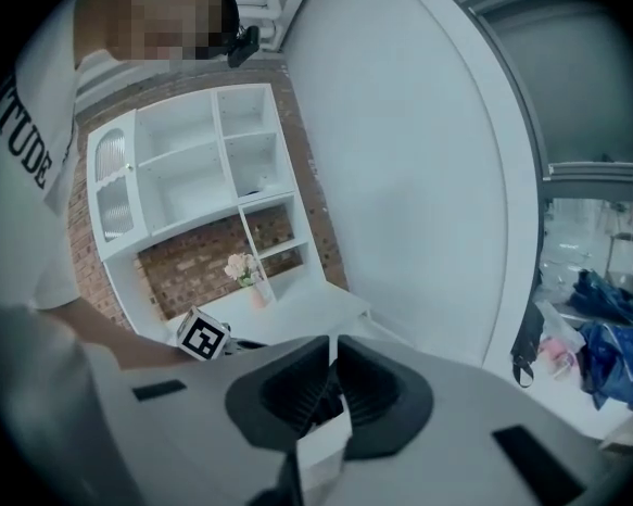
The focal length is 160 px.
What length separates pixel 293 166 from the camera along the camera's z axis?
108.4 cm

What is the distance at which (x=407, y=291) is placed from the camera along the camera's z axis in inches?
30.73

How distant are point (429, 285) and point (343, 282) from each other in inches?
30.28

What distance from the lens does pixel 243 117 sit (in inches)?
32.84

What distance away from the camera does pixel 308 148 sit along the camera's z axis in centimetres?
111.4

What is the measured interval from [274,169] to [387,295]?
1.023m

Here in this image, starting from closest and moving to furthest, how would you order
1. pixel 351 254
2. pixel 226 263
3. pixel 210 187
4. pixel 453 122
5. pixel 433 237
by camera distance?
pixel 453 122, pixel 433 237, pixel 210 187, pixel 226 263, pixel 351 254

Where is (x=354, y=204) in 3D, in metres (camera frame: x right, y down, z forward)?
(0.221, -0.287, 0.932)

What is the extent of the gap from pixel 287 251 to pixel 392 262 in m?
0.670

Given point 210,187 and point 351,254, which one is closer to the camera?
point 210,187

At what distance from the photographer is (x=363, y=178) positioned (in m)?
0.794

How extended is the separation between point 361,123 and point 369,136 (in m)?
0.089

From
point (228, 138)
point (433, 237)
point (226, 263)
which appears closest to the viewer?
point (433, 237)

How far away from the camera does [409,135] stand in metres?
0.491

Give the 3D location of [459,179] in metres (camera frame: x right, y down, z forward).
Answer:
(0.467, -0.248, 0.403)

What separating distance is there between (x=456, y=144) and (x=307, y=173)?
0.948 metres

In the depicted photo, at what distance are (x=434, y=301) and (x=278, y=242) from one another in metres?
0.967

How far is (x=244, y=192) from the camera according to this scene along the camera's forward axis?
0.893 meters

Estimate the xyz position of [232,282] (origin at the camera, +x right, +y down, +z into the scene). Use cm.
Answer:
(-53.0, 18.6, 98.3)

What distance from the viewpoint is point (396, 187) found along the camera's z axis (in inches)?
25.22

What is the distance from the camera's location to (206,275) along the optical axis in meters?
0.916

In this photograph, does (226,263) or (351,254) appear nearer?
(226,263)

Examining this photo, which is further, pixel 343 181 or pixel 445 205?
pixel 343 181
